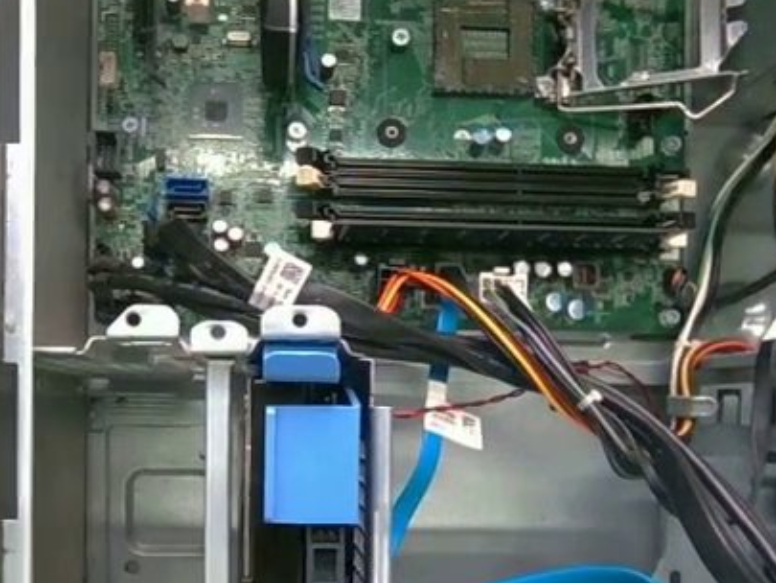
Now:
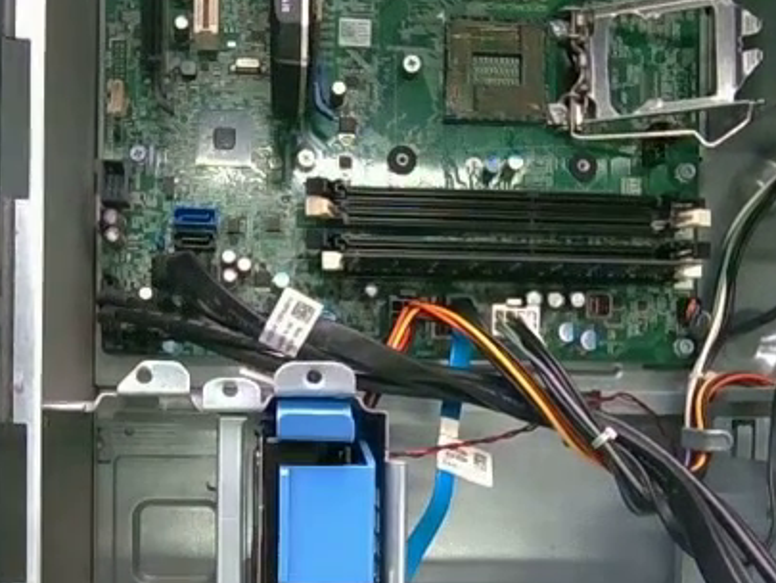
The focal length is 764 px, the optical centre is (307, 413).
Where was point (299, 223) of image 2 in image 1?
[290, 194]
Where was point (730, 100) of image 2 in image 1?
[715, 72]
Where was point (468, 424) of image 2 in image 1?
[456, 390]
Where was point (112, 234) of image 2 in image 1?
[104, 204]
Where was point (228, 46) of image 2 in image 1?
[219, 20]
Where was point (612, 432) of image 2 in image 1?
[597, 394]
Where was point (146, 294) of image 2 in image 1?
[138, 263]
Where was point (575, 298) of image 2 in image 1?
[563, 267]
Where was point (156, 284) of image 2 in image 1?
[148, 253]
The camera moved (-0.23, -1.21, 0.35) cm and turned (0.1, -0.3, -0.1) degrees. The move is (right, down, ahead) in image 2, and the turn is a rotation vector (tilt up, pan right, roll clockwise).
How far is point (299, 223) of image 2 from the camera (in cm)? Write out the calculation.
In image 1: (290, 194)
Lens distortion: small
Corrected for the turn = (290, 194) rotated by (-0.1, 0.3, 0.1) degrees = (294, 195)
Shift in y = 195 - 223 = -28 px
Pixels from centre = 195 - 413 = -218 px
Depth = (focal length · move down - pixels from centre · move ahead) / shift = (764 · (-1.21) - (-218) · 0.35) / (-28) = (-924.44 - (-76.3)) / (-28) = -848.14 / (-28) = 30.3 cm
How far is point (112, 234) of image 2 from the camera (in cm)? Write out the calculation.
In image 1: (104, 204)
Lens distortion: small
Corrected for the turn = (104, 204) rotated by (-0.1, 0.3, 0.1) degrees = (109, 205)
Shift in y = 205 - 234 = -29 px
Pixels from centre = 205 - 413 = -208 px
Depth = (focal length · move down - pixels from centre · move ahead) / shift = (764 · (-1.21) - (-208) · 0.35) / (-29) = (-924.44 - (-72.8)) / (-29) = -851.64 / (-29) = 29.4 cm
